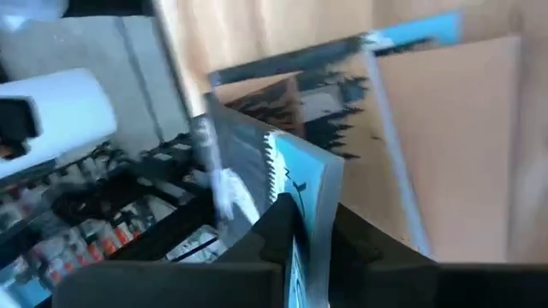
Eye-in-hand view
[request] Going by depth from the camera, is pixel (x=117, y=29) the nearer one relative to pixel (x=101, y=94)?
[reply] yes
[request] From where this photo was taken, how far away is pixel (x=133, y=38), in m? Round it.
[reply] 2.0 m
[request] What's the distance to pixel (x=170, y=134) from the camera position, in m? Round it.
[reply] 2.2 m
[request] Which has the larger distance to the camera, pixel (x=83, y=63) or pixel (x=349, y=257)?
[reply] pixel (x=83, y=63)
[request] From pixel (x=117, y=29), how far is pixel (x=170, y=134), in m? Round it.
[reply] 0.9 m
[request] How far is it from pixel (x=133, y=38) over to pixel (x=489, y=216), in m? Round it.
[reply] 2.3 m
